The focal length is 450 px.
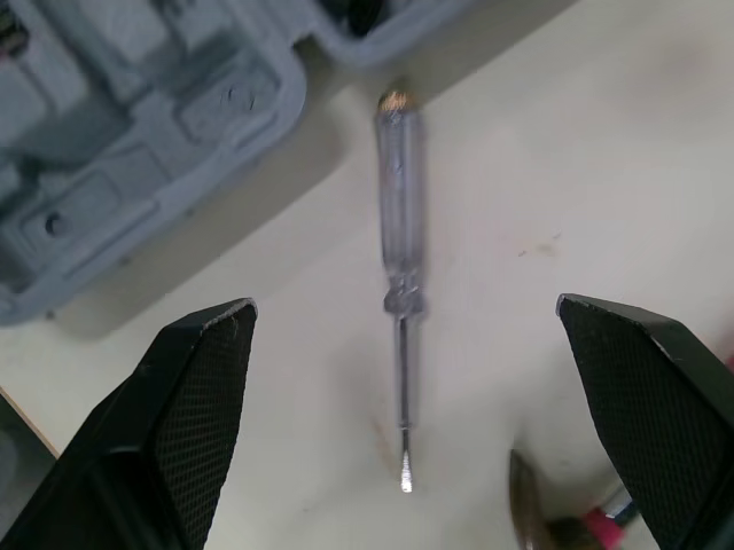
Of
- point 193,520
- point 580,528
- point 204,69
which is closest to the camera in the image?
point 193,520

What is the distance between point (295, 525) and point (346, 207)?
0.108 m

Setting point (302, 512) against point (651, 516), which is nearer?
point (651, 516)

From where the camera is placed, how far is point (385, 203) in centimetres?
14.5

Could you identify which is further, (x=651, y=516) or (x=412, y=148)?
(x=412, y=148)

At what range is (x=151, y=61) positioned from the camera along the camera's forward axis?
0.434 feet

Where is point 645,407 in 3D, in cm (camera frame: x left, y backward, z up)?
(-4.4, -7.1, -2.1)

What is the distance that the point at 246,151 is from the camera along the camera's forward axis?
0.432ft

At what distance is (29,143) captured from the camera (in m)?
0.133

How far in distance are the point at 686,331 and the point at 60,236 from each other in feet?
0.534

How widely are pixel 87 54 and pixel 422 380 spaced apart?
144mm

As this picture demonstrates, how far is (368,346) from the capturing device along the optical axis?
0.150m

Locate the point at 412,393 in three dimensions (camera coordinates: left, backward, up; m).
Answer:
(-0.014, -0.151, -0.039)

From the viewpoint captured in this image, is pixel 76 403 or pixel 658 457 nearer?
pixel 658 457

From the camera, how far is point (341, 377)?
150 millimetres

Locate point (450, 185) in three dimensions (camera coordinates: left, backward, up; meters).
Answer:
(-0.026, -0.146, 0.030)

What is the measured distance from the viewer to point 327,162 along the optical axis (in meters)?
0.142

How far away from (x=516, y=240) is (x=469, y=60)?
5.9 cm

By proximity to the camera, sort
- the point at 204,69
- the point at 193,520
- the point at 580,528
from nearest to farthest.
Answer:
the point at 193,520 < the point at 204,69 < the point at 580,528

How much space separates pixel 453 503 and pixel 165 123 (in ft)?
0.509

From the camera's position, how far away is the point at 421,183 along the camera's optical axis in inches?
5.71

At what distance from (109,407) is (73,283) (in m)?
0.090

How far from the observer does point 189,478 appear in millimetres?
65
